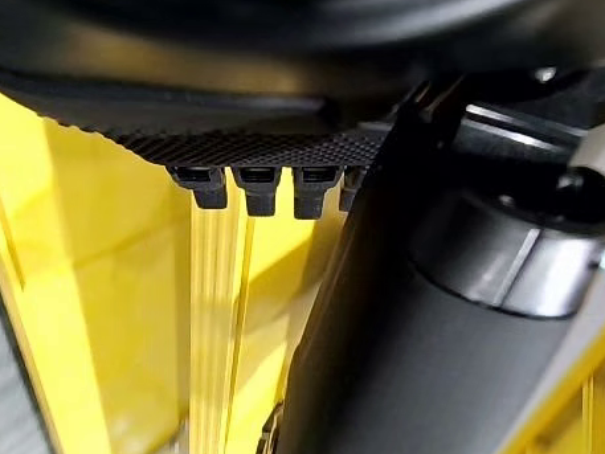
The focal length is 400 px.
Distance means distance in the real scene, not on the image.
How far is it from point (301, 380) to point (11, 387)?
3.779 ft

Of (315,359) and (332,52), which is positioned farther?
(315,359)

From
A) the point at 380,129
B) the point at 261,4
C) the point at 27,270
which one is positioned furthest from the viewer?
the point at 27,270

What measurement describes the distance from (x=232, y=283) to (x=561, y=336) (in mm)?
298

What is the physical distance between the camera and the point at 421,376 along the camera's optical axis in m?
0.064

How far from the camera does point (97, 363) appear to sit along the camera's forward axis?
807mm

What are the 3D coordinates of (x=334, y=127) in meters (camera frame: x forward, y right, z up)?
(0.064, 0.005, 0.015)

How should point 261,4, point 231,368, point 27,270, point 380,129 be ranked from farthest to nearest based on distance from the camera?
point 27,270
point 231,368
point 380,129
point 261,4

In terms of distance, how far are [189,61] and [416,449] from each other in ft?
0.234

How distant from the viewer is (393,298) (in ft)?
0.202

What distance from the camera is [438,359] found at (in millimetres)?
62

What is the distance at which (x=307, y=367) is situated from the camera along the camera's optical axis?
0.079 meters

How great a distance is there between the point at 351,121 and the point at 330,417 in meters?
0.054

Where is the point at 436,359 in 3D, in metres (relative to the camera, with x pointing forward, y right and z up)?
(0.062, 0.021, -0.021)

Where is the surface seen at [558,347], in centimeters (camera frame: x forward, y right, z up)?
(6.4, 4.0, -1.9)

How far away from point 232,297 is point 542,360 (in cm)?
30.6

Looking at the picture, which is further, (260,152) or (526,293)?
(260,152)

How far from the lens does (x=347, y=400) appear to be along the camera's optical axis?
0.235 ft

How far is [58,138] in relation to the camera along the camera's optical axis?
1.908 feet

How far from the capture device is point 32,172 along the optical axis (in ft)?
1.891

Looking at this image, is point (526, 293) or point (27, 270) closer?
point (526, 293)

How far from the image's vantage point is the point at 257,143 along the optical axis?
8.1 centimetres
